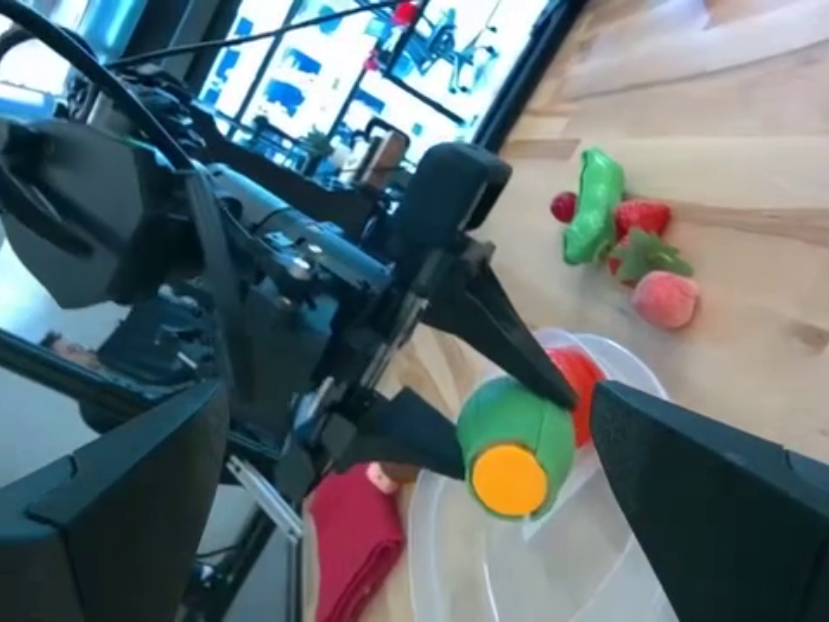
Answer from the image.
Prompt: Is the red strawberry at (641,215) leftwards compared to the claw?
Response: no

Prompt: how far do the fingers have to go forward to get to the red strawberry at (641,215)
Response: 24.7 cm

